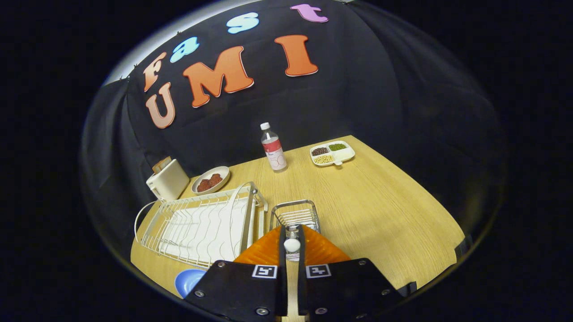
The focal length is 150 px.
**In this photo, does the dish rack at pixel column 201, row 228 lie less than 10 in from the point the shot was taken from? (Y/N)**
N

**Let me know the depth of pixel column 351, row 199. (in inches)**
Roughly 11.7 in

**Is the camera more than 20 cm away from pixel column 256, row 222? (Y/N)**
Y

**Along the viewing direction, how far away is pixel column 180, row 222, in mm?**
Roughly 336 mm

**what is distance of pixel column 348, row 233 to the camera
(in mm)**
Roughly 221 mm

